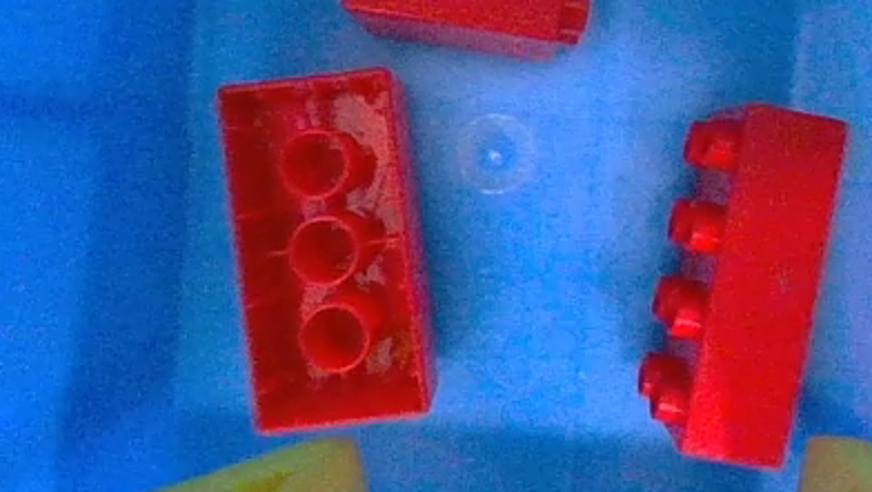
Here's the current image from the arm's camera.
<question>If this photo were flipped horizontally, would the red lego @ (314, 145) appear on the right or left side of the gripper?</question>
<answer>right</answer>
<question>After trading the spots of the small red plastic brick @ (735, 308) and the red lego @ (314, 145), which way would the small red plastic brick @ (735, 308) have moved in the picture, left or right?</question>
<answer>left</answer>
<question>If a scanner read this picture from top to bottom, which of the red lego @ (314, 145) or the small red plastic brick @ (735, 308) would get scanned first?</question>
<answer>the red lego</answer>
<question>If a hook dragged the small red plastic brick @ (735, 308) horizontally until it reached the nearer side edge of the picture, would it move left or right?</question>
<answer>right</answer>
